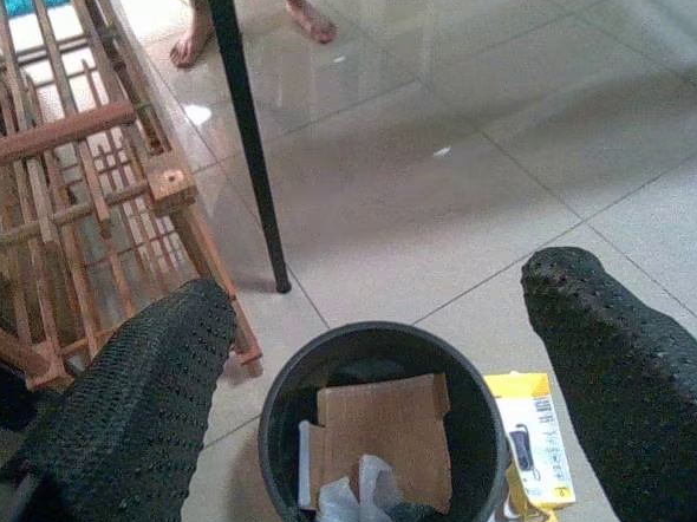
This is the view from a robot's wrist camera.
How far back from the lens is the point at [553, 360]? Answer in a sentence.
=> I'd estimate 89 millimeters.
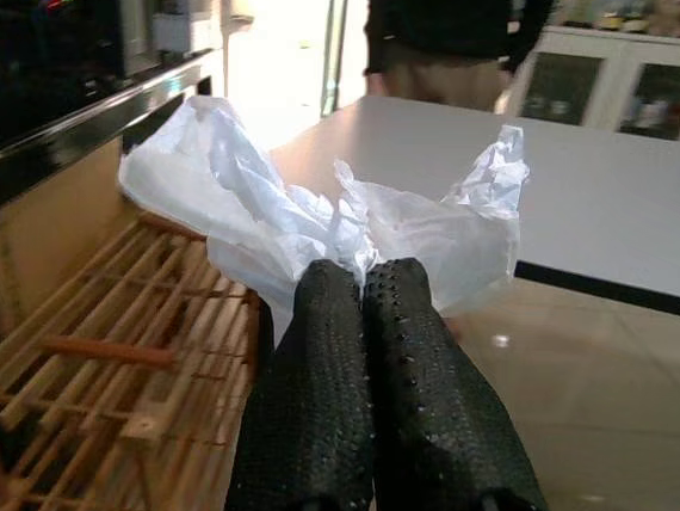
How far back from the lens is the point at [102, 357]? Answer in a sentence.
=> I'd estimate 562 millimeters.
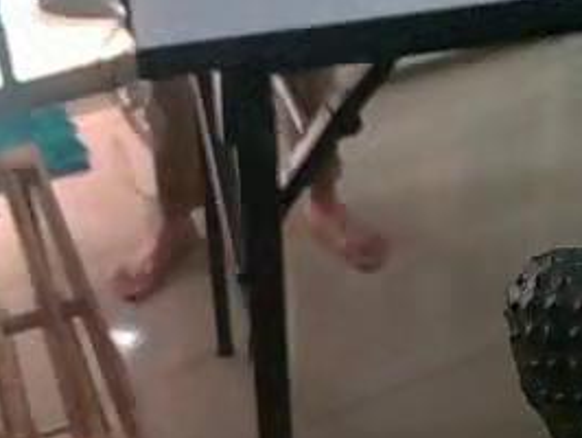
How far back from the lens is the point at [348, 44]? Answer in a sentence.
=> I'd estimate 439 millimeters.
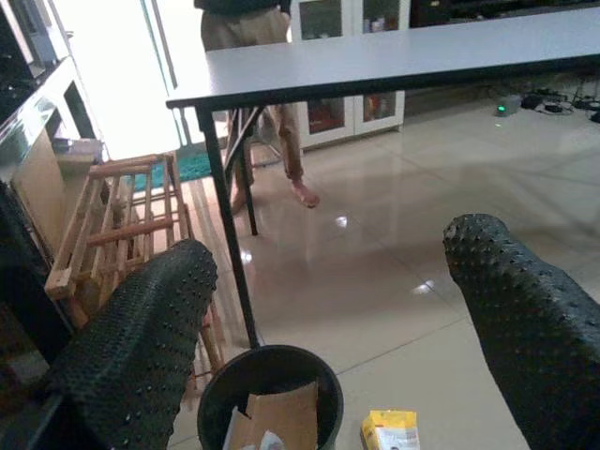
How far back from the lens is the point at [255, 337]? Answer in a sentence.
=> I'd estimate 1012 millimeters.
